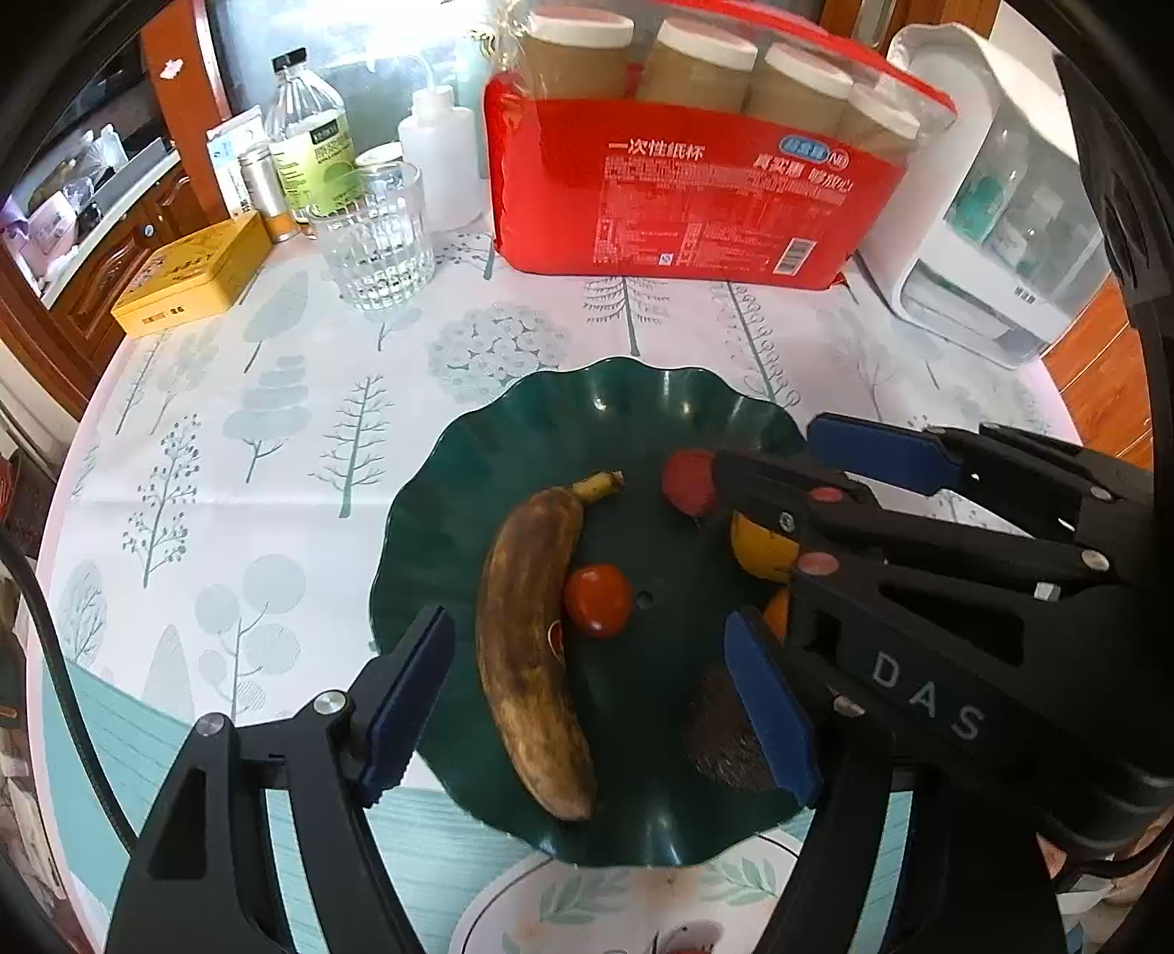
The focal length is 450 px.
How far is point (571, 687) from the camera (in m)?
0.183
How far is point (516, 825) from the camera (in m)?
0.144
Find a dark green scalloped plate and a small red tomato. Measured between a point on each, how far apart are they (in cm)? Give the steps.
Dark green scalloped plate: at (609, 415), depth ≈ 23.3 cm
Small red tomato: at (596, 594), depth ≈ 17.8 cm
Difference across the image ≈ 8.2 cm
Depth difference = 23.3 - 17.8 = 5.5 cm
Distance = √(difference across the image² + depth difference²) = √(8.2² + 5.5²) = 9.9 cm
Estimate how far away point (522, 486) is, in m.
0.219
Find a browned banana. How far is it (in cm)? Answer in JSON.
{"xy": [519, 601], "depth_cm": 16.8}
